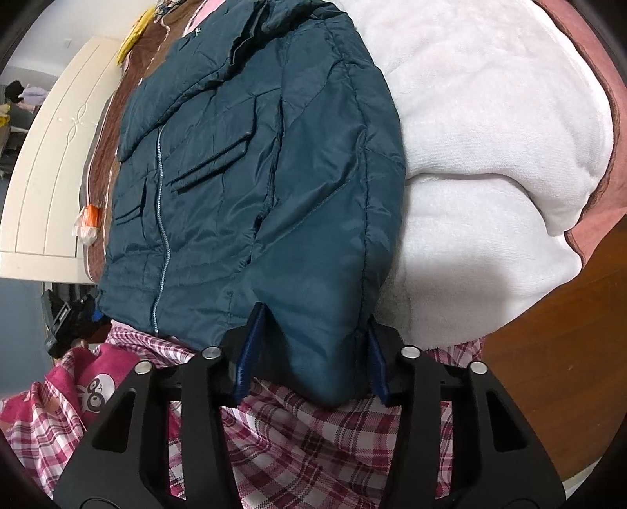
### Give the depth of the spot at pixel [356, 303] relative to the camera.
I'd say 102 millimetres.

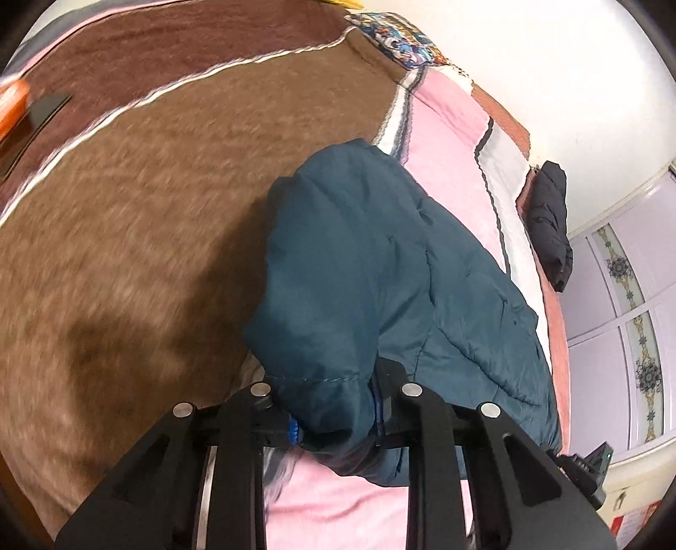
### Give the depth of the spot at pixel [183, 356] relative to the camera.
I'd say 151 millimetres.

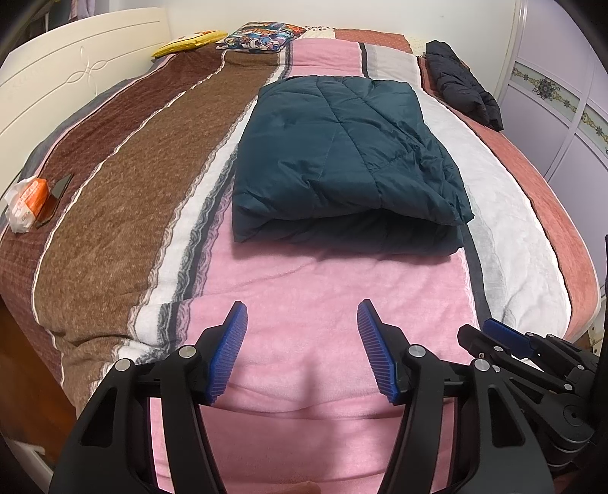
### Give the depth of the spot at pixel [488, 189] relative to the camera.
I'd say 374 millimetres.

